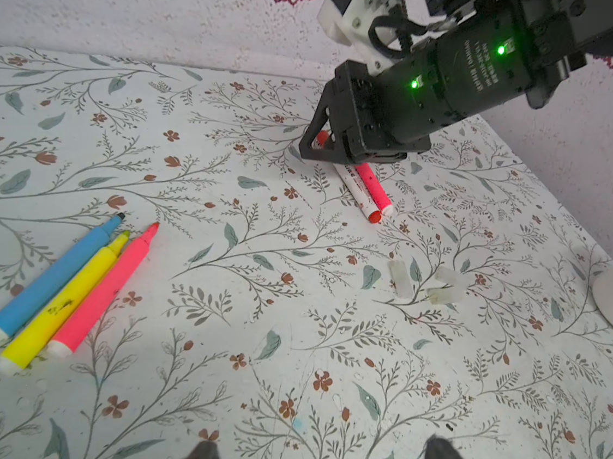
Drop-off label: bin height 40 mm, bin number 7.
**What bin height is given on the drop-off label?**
The bin height is 40 mm.

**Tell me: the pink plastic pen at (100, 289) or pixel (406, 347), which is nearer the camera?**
pink plastic pen at (100, 289)

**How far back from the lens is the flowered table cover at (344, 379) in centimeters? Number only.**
29.4

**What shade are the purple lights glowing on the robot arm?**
They're green, not purple.

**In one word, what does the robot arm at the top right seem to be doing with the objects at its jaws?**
Grasping

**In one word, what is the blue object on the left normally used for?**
Drawing

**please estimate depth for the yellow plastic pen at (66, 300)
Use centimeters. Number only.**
25.9

